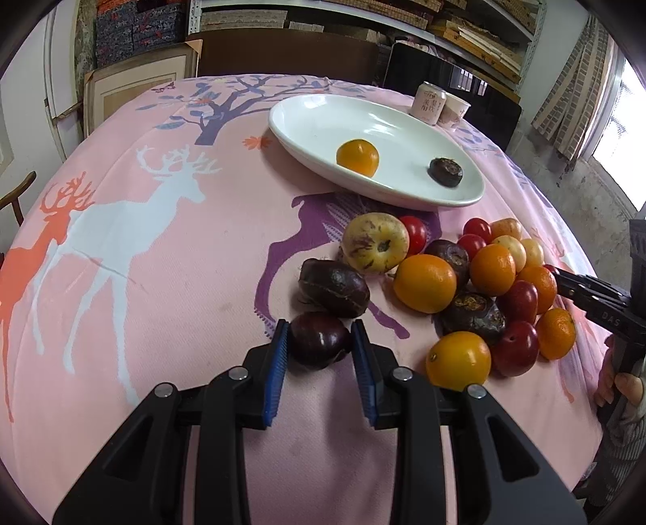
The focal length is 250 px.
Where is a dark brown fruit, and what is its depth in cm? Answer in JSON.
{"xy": [330, 283], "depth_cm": 11.5}
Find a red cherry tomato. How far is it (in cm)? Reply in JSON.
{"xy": [479, 226], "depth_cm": 19.1}
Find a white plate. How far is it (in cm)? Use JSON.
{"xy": [310, 124], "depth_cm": 27.3}
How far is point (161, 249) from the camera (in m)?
0.14
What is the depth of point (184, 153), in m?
0.21
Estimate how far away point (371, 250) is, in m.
0.14
